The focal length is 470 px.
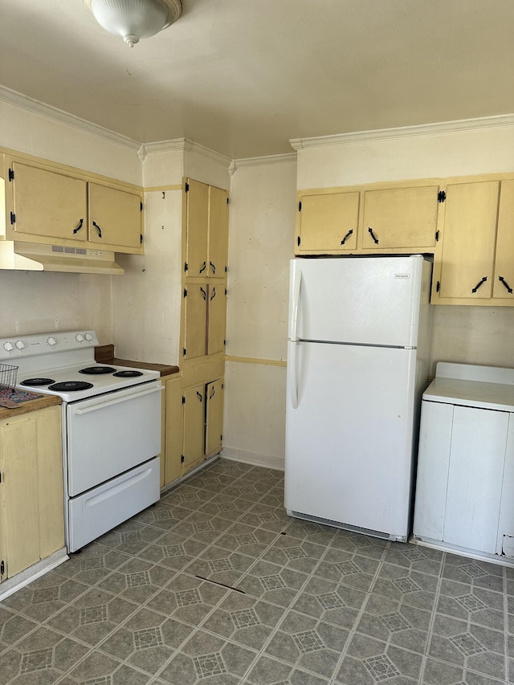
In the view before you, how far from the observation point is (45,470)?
234 centimetres

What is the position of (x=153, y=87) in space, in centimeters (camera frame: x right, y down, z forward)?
(-51, -125, 232)

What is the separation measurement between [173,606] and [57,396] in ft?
3.73

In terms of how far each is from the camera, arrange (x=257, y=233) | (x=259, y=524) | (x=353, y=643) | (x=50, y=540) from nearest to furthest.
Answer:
(x=353, y=643)
(x=50, y=540)
(x=259, y=524)
(x=257, y=233)

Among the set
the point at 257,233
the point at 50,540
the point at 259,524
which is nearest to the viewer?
the point at 50,540

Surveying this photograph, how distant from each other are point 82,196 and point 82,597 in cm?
218

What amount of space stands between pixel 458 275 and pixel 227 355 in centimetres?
188

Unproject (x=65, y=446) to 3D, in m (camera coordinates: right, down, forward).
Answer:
(-0.97, 0.53, 2.41)

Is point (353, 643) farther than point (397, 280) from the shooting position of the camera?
No

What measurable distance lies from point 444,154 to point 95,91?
1975mm

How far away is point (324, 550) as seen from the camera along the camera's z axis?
104 inches

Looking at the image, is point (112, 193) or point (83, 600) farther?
point (112, 193)

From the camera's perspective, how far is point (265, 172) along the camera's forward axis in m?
3.65

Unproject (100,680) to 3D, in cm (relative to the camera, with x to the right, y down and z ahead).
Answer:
(-57, 124, 175)

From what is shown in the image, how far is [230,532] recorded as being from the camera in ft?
9.19

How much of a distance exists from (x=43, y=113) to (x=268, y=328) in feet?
6.72

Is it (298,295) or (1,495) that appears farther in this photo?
(298,295)

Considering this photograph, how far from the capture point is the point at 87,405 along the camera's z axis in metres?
2.45

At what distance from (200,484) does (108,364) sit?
1.10 m

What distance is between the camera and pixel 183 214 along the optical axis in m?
3.26

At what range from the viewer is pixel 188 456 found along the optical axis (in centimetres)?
355

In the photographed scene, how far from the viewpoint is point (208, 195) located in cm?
352

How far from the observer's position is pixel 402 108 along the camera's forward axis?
2537mm
